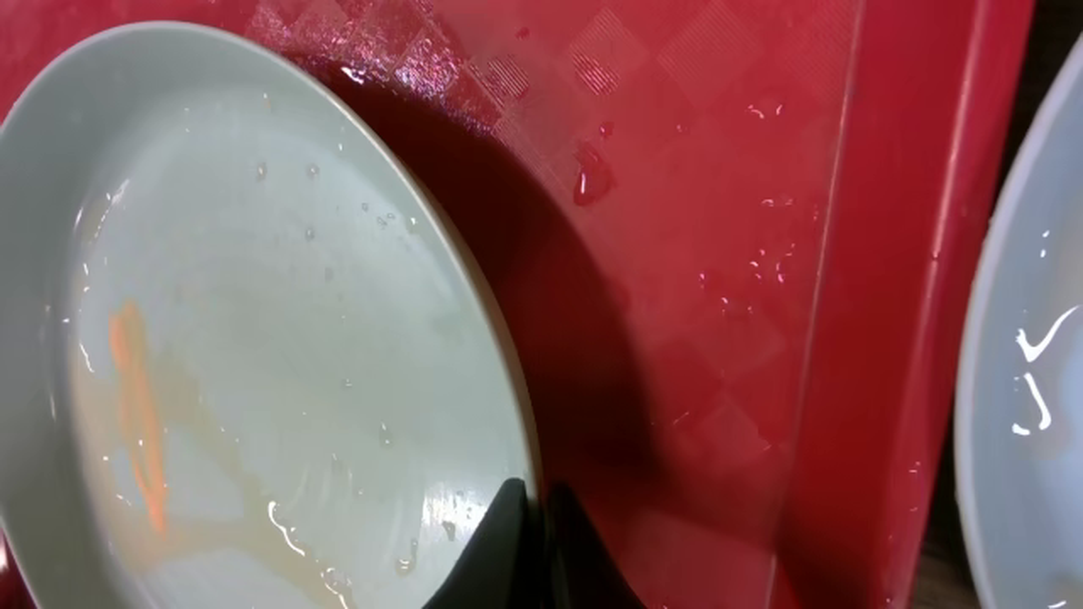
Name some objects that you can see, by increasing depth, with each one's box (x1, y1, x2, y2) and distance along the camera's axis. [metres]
1. red plastic tray: [0, 0, 1031, 609]; 0.090 m
2. orange carrot piece: [108, 301, 168, 535]; 0.153 m

